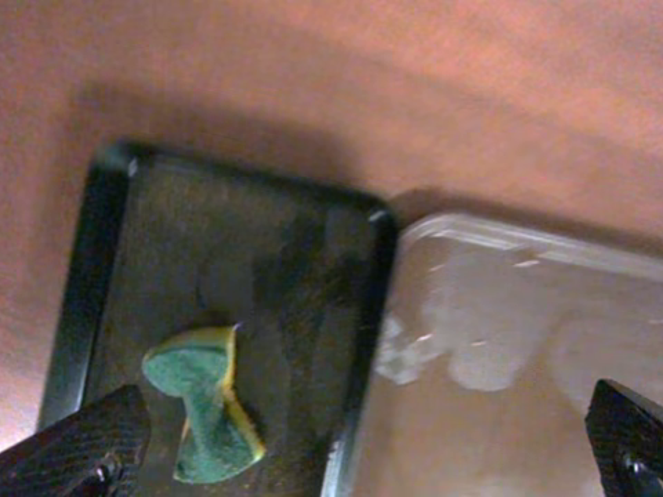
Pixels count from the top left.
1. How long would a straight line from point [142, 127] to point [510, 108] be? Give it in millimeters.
259 millimeters.
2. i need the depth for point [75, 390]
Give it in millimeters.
299 millimeters.
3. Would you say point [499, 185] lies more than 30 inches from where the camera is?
Nope.
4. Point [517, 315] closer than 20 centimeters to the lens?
Nope.
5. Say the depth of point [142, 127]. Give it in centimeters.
30.9 centimeters.
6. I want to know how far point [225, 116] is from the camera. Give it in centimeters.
31.2 centimeters.
